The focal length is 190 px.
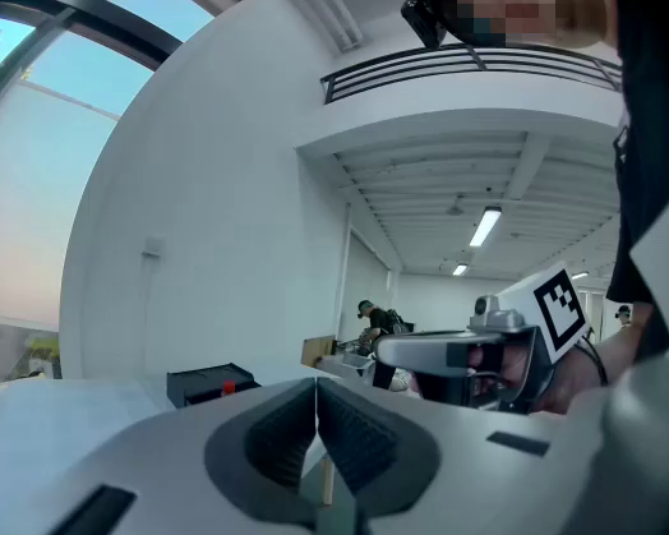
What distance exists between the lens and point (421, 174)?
1.995 meters

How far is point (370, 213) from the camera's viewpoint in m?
2.947

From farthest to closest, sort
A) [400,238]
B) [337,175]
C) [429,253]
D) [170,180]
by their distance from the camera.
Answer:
[429,253] > [400,238] > [337,175] > [170,180]

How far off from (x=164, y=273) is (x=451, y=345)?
1.049 m

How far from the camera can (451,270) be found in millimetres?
4497

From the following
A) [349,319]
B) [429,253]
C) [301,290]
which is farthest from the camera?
[429,253]

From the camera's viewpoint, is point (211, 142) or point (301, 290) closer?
point (211, 142)

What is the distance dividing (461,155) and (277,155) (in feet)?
5.583

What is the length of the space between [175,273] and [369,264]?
326.4cm

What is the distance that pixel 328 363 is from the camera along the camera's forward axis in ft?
5.818

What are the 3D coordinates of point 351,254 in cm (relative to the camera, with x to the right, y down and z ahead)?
(26.0, -19.4, 290.5)

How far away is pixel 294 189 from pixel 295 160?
271 millimetres

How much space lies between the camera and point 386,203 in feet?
8.878

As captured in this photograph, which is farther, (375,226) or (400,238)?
(400,238)

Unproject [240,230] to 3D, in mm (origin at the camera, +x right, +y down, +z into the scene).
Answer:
(-570, -236, 1098)

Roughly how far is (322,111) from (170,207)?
1.503 m

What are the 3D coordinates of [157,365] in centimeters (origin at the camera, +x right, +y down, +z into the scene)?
(-83.7, 45.6, 62.8)

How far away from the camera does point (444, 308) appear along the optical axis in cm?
457.9

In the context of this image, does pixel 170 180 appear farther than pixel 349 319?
No

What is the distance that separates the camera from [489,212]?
1.790 m

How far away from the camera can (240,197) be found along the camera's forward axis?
1.086 m

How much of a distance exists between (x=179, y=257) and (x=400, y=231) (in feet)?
11.111

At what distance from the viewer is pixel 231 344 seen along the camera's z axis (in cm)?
102.6
